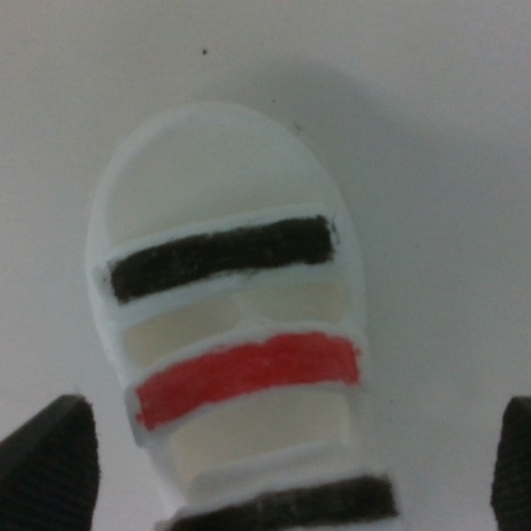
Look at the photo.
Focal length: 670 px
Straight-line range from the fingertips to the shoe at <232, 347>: 2 centimetres.
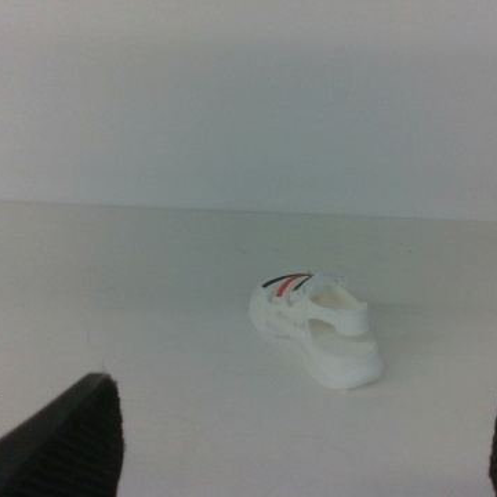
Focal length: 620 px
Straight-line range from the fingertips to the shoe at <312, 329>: 29 centimetres.
